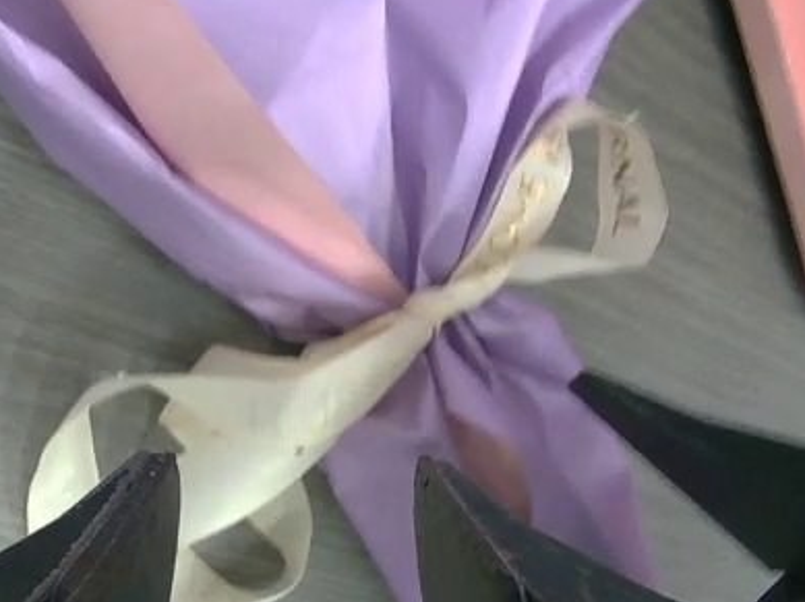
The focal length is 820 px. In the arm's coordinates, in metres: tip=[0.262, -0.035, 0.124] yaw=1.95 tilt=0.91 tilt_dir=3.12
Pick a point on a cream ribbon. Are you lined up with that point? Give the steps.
Cream ribbon: pixel (253, 420)
Where the gripper would land if lowered straight down: (138, 414)
Error right in the image: about 0.016 m
Error up in the image: about 0.002 m
Image right, in the arm's axes = (cos(yaw), sin(yaw)) = (cos(1.95), sin(1.95)) = (-0.370, 0.929)
Image up, in the arm's axes = (-sin(yaw), cos(yaw)) = (-0.929, -0.370)
Move = error right * image right + error up * image up = 0.016 * (-0.370, 0.929) + 0.002 * (-0.929, -0.370) = (-0.008, 0.014) m
Target = tip + move = (0.262, -0.035) + (-0.008, 0.014) = (0.254, -0.021) m
Distance to move = sqrt((-0.008)^2 + 0.014^2) = 0.016 m
Lined up (within 0.02 m)? 0.016 < 0.02, so yes
